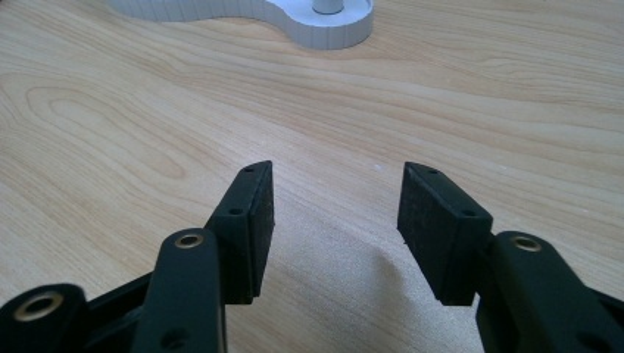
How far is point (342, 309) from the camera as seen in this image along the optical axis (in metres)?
0.106

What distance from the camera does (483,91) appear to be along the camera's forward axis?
17.1 centimetres

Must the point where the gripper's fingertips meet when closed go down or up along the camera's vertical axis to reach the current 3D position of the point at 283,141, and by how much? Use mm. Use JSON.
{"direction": "up", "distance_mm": 25}

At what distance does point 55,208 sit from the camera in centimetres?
13.3

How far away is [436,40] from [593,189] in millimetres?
122

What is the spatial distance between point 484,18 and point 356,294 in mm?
212

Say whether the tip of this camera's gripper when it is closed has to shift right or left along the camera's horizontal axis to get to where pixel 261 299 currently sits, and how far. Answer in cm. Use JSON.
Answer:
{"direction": "left", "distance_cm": 2.6}

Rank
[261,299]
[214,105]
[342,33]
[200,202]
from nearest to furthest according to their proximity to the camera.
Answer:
[261,299] → [200,202] → [214,105] → [342,33]

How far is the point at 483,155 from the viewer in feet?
0.474

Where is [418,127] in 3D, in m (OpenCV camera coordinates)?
(0.053, -0.025, 0.156)

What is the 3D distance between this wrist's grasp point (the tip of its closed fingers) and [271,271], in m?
0.034

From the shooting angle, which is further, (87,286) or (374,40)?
(374,40)

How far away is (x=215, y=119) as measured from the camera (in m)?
0.163

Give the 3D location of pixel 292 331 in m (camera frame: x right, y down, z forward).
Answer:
(-0.006, 0.050, 0.102)

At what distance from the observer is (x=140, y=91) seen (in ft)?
0.587

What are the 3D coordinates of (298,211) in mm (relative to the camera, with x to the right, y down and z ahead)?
(-5, 14, 129)

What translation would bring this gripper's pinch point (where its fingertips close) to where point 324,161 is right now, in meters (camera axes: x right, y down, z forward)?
(-0.003, -0.016, 0.033)

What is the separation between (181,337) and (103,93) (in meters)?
0.178

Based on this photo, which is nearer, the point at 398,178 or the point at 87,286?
the point at 87,286

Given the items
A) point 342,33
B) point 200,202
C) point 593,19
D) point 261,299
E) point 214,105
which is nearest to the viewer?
point 261,299

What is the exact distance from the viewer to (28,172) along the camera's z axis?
145mm

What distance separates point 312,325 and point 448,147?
9.9 cm

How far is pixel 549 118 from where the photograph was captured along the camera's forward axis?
0.158 meters

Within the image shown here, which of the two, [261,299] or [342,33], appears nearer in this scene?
[261,299]

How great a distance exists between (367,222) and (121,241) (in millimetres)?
96

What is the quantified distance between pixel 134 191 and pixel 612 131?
0.730ft

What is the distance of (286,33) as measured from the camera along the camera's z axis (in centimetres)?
21.0
